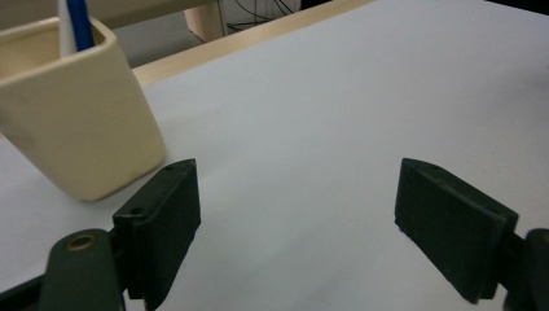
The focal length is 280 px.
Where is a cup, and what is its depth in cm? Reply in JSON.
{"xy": [71, 110], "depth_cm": 17.0}
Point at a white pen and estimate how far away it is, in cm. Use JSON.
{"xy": [62, 25], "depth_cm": 19.3}
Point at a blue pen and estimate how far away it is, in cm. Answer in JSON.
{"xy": [79, 22], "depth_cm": 19.5}
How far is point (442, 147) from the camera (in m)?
0.254
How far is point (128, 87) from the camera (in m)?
0.189
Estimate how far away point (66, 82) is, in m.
0.162
